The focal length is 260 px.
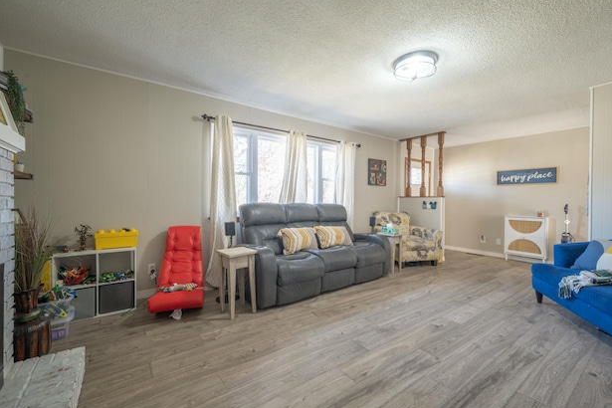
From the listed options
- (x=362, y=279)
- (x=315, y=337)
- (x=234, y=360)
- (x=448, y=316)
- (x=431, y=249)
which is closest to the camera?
(x=234, y=360)

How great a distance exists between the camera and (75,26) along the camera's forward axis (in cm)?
201

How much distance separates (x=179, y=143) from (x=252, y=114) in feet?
3.64

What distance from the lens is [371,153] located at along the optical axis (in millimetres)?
5306

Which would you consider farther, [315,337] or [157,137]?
[157,137]

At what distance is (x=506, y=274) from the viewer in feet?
13.7

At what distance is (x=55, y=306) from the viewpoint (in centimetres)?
206

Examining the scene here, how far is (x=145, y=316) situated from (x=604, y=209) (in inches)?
199

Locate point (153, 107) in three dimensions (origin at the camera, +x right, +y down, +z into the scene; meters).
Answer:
(-1.80, -1.13, 2.98)

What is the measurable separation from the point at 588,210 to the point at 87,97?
578cm

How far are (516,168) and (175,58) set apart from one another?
630 cm

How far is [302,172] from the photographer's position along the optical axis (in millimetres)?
4110

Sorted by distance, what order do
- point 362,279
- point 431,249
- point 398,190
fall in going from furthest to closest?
point 398,190, point 431,249, point 362,279

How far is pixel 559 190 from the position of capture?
4822 millimetres

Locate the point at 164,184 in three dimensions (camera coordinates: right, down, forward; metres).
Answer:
(-1.71, -0.23, 3.06)

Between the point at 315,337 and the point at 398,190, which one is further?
the point at 398,190

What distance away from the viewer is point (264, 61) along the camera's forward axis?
2.54 metres

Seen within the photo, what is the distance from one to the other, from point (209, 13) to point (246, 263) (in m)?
2.18

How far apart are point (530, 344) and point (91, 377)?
325 cm

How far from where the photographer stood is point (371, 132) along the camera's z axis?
5.24 meters

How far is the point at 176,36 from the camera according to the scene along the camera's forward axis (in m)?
2.14

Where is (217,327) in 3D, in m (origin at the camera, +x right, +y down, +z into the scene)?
(-0.80, 1.12, 2.31)
